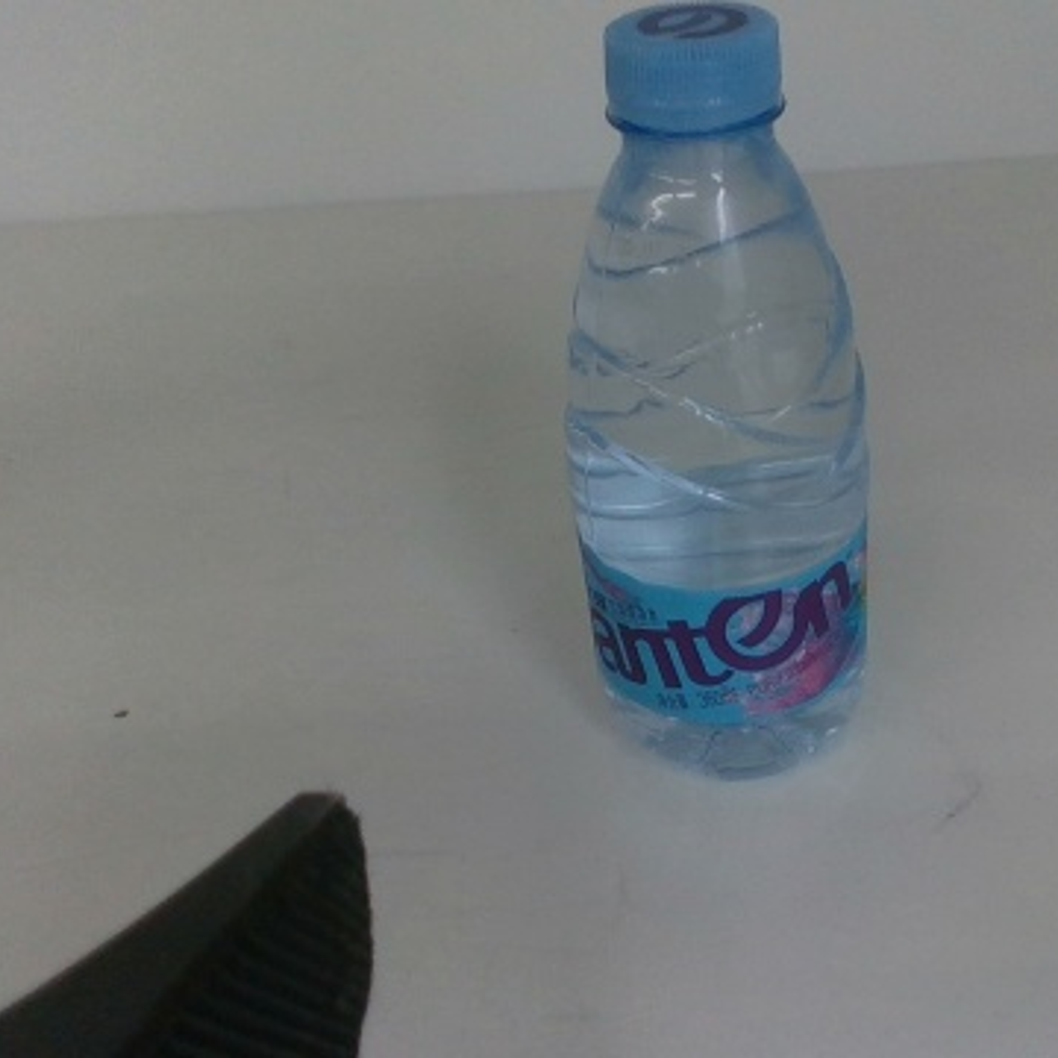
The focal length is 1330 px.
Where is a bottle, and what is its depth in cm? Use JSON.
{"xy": [715, 371], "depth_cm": 25.5}
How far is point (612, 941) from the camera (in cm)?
28.7
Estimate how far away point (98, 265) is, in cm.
59.3
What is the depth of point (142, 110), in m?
0.607
